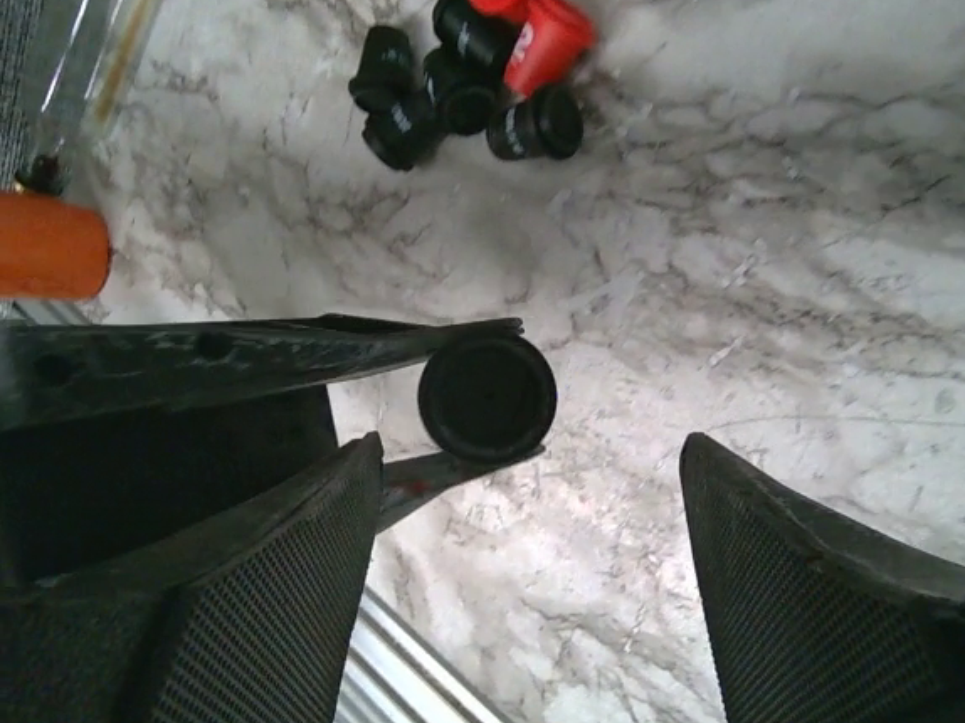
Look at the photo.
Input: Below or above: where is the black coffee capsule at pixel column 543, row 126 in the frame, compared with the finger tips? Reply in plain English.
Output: The black coffee capsule at pixel column 543, row 126 appears above the finger tips in the frame.
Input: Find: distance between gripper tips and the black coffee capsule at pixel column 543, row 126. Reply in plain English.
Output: About 0.203 m from the black coffee capsule at pixel column 543, row 126.
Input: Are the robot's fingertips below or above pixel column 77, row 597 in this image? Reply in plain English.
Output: In the image, the robot's fingertips are above pixel column 77, row 597.
